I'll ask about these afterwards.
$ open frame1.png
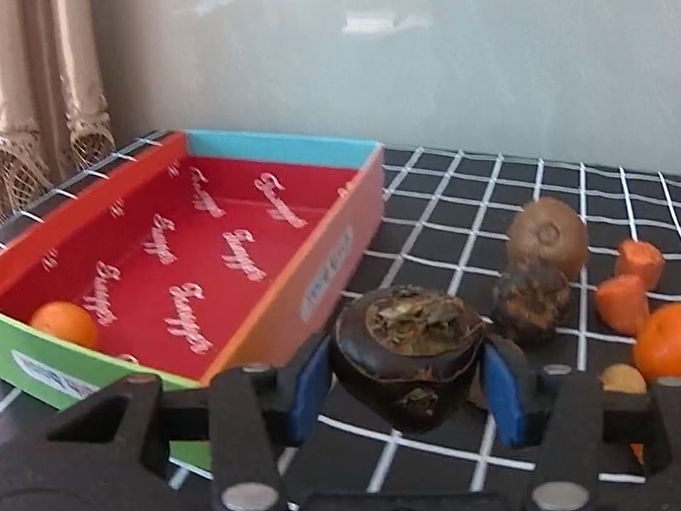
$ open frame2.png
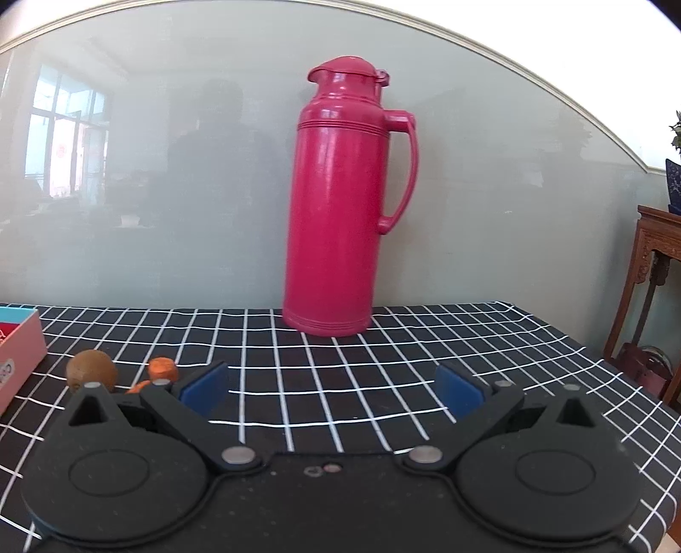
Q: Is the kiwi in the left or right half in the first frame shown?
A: right
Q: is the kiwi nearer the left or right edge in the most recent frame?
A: left
